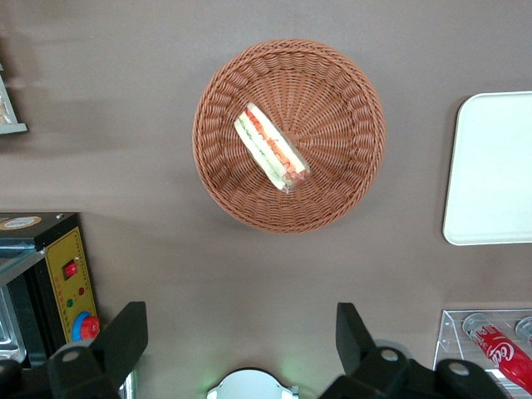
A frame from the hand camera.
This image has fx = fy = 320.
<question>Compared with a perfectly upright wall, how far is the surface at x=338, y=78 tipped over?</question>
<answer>around 27 deg</answer>
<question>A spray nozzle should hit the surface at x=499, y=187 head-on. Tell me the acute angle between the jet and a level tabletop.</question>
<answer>around 90 deg</answer>
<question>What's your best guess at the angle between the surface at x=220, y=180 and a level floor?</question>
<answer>around 60 deg</answer>
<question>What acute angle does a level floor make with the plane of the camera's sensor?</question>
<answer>around 17 deg</answer>
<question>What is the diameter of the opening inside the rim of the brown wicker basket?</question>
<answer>around 273 mm</answer>
